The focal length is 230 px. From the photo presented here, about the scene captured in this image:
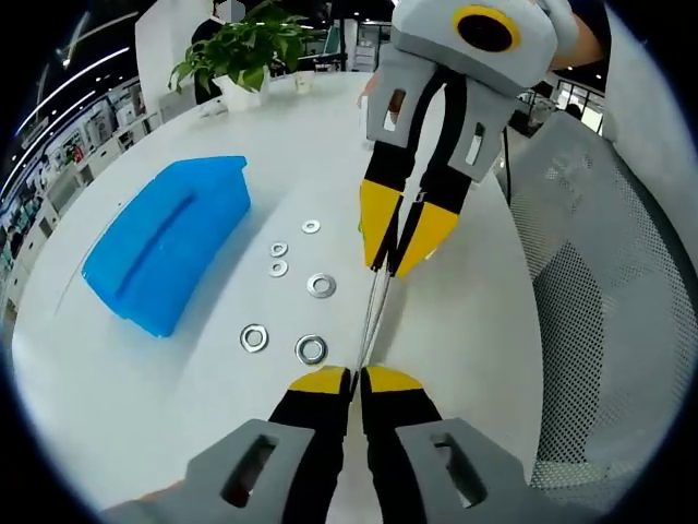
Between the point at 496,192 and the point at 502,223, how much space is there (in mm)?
67

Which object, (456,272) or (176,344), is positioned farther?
(456,272)

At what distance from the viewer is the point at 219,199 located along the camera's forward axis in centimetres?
16.1

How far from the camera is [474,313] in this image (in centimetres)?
14.6

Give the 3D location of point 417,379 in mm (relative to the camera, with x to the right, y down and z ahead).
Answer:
(37, 68, 120)

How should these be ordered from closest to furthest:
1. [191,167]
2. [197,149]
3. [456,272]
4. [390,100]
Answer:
1. [390,100]
2. [456,272]
3. [191,167]
4. [197,149]

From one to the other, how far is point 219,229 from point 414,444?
19.6cm

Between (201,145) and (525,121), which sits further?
(525,121)

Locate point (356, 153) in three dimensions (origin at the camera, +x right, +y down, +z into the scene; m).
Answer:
(0.003, -0.151, 0.289)

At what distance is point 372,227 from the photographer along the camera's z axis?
0.118m

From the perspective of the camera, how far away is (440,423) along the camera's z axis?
56 mm

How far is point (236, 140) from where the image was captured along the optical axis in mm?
341

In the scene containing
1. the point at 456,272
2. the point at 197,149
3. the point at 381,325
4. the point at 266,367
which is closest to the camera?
the point at 266,367

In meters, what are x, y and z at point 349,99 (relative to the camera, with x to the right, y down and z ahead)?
(-0.011, -0.459, 0.528)

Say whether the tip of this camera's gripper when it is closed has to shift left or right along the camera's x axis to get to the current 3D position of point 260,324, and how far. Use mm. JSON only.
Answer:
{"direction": "left", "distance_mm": 64}

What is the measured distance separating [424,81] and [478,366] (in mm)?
172

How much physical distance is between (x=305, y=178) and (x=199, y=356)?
0.682ft

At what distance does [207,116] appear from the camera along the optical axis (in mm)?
527

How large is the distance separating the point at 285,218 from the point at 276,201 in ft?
0.106

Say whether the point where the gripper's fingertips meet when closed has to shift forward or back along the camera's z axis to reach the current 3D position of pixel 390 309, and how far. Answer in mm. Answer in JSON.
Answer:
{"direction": "forward", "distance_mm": 33}

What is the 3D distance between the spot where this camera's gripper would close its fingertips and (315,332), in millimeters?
38

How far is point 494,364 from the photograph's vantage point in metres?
0.122

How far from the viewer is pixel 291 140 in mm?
322

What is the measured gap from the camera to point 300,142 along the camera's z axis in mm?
314

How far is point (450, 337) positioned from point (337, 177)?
20.1 centimetres

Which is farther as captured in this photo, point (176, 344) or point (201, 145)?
point (201, 145)

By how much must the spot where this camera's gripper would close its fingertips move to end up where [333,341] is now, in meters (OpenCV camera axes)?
(-0.016, -0.012, 0.019)
